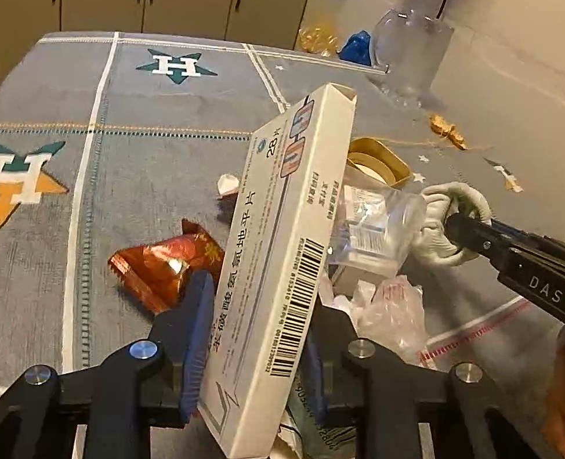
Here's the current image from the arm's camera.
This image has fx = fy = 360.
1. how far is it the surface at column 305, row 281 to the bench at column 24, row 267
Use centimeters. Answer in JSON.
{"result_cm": 18.2}
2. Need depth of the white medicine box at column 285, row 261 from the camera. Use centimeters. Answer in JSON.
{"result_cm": 8.5}
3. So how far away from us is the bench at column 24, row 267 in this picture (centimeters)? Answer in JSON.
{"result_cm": 17.3}
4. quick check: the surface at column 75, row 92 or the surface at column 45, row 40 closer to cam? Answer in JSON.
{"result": "surface at column 75, row 92"}
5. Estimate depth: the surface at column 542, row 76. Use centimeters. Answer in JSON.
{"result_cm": 48.2}
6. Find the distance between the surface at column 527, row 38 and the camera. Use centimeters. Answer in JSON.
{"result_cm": 49.0}
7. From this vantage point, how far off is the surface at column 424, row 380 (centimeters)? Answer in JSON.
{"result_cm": 7.4}
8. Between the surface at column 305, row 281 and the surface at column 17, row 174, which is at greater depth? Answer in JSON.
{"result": "surface at column 17, row 174"}
